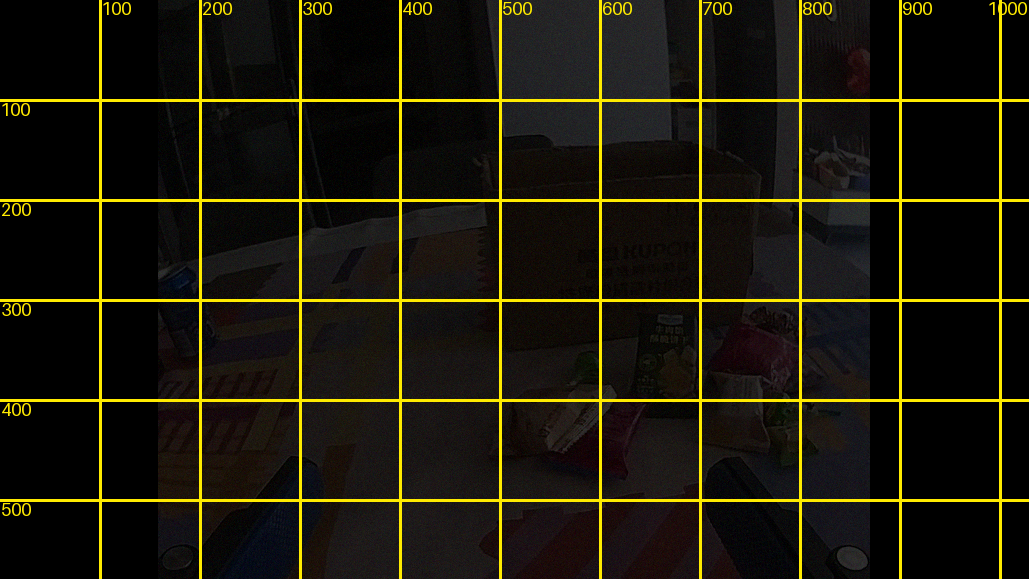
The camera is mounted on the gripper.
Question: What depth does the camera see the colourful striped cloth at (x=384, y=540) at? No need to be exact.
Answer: around 24 cm

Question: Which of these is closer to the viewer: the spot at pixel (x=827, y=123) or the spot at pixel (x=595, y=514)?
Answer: the spot at pixel (x=595, y=514)

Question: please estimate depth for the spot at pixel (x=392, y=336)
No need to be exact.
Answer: around 46 cm

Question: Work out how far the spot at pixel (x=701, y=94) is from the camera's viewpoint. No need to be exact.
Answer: around 342 cm

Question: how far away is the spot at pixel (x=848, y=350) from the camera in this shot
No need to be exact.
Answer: around 35 cm

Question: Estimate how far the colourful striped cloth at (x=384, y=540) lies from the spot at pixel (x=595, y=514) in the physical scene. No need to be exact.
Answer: around 13 cm

